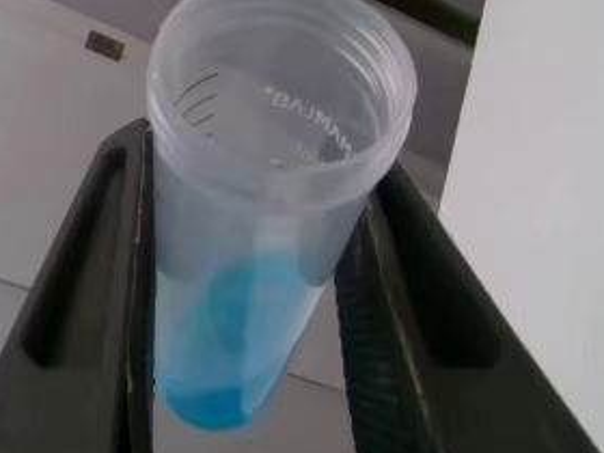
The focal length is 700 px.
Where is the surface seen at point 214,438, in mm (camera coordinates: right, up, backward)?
(-136, -322, -1076)

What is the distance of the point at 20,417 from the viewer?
0.07 metres

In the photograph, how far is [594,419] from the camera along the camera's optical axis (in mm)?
284

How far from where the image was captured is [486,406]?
0.08 metres

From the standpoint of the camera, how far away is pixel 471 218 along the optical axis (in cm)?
37.8

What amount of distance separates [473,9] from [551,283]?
56.23 inches

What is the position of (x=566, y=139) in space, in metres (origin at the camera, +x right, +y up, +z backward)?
(0.118, 0.041, -0.342)

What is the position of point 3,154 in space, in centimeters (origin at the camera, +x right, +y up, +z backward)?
(-38.4, 9.2, -84.7)

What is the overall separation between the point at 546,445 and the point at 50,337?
0.06 meters

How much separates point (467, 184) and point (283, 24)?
0.972 feet

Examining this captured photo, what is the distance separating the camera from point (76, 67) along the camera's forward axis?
2.586 ft

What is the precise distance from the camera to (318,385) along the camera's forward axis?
1156mm

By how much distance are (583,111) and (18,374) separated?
0.31 meters

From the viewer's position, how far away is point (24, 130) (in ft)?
2.73

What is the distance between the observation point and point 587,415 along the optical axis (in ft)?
0.94

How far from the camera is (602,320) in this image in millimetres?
295
